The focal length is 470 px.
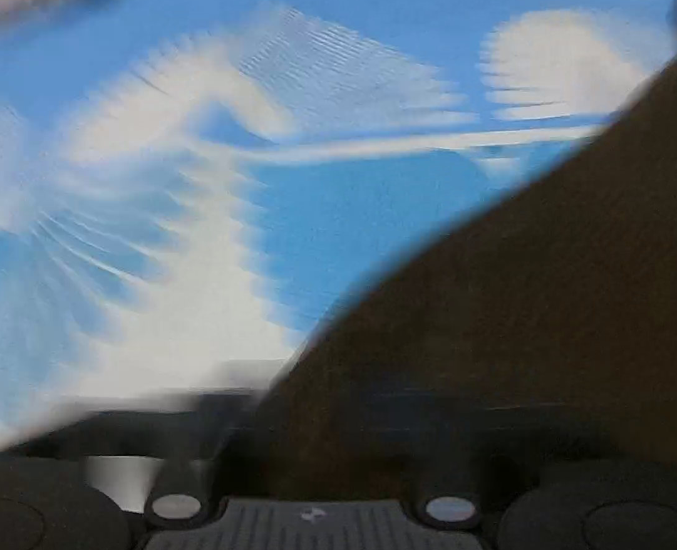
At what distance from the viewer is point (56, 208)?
9.49 inches

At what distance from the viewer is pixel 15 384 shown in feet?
0.599

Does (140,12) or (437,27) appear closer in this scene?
(437,27)

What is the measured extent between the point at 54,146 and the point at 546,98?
1.104 ft

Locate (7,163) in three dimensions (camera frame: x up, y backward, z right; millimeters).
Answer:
(82, -276, -248)

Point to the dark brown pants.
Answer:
[612, 279]

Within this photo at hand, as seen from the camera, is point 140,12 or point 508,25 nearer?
point 508,25

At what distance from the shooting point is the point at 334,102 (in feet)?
0.861

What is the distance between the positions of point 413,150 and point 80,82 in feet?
0.932

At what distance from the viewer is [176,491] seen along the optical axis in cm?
6.3

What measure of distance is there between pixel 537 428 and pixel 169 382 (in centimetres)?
14.8

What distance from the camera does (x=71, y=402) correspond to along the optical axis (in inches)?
6.98

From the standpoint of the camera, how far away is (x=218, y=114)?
26.5 centimetres

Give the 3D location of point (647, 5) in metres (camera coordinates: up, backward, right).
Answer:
(0.263, -0.326, 0.315)

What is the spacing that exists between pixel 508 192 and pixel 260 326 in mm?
136

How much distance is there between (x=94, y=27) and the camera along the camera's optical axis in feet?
1.246

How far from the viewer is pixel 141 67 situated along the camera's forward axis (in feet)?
1.025

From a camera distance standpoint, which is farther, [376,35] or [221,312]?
[376,35]
